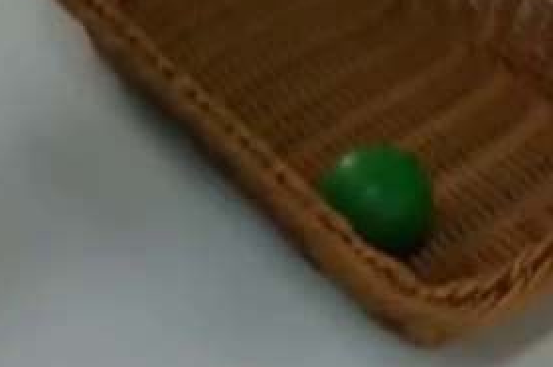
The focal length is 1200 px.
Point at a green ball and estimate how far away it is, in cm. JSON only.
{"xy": [378, 184], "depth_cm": 43.9}
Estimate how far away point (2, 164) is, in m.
0.526
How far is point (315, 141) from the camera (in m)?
0.512
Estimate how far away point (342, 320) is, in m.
0.461
